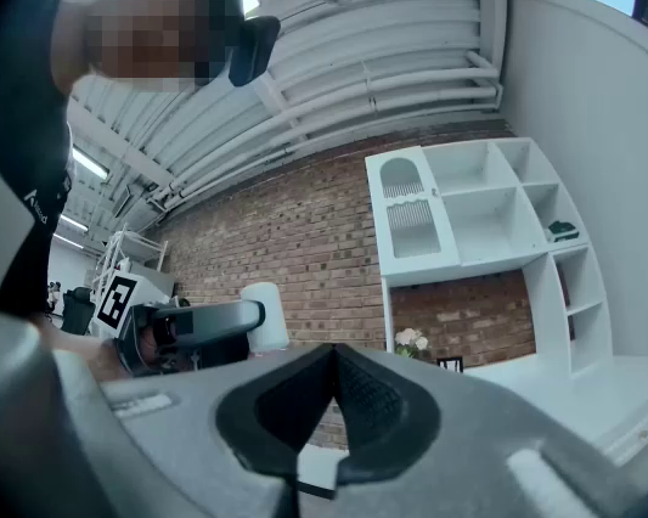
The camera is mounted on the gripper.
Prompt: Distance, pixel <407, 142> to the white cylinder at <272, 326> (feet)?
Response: 5.5 feet.

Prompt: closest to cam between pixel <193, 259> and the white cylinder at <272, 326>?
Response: The white cylinder at <272, 326>.

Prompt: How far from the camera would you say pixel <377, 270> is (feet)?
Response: 3.4 feet.

